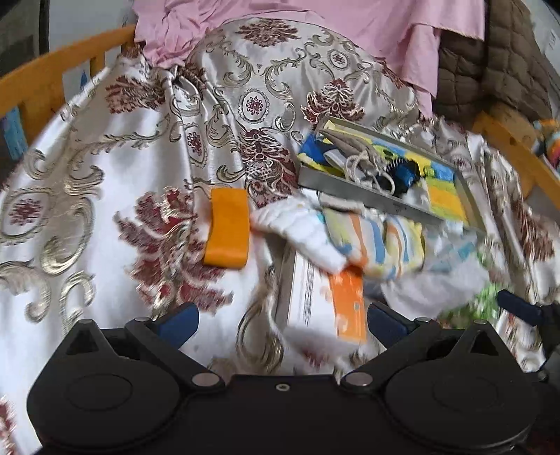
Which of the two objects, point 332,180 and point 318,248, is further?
point 332,180

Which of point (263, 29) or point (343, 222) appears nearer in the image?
point (343, 222)

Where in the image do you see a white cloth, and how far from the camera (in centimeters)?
(298, 228), 24.9 centimeters

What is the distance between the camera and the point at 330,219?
258 millimetres

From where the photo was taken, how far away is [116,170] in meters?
0.224

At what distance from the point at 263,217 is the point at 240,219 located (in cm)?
2.4

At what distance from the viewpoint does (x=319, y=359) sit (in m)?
0.213

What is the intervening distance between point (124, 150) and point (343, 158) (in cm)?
33.4

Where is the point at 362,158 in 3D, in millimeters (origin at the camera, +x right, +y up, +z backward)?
(124, 130, -385)

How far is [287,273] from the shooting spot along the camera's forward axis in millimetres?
245

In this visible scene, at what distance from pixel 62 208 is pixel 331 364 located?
28.7 cm

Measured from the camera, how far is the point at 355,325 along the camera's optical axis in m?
0.220

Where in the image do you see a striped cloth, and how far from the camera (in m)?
(381, 245), 0.248 m

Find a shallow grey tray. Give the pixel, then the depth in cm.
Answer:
(357, 188), 37.6 cm

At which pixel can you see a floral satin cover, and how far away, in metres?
[105,209], 0.192 metres

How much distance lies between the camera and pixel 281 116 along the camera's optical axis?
1.636 ft

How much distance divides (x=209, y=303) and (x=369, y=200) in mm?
280

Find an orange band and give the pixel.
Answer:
(227, 228)

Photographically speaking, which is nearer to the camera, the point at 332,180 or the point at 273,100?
the point at 332,180

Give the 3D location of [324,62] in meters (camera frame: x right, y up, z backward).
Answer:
(0.103, 0.445, -0.534)

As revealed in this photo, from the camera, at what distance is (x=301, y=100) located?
0.520 meters

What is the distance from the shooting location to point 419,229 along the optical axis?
0.305 meters
